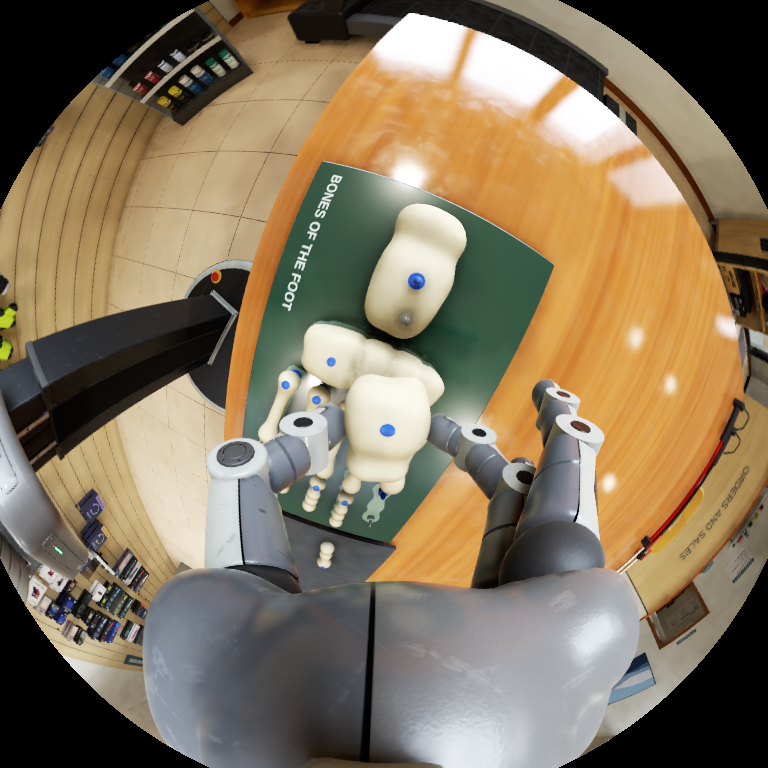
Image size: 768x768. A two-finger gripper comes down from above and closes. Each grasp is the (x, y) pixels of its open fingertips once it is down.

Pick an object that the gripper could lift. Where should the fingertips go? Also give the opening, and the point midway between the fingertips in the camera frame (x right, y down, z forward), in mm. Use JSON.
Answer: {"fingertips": [[367, 253], [463, 293]], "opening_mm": 80, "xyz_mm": [25, -85, 179]}

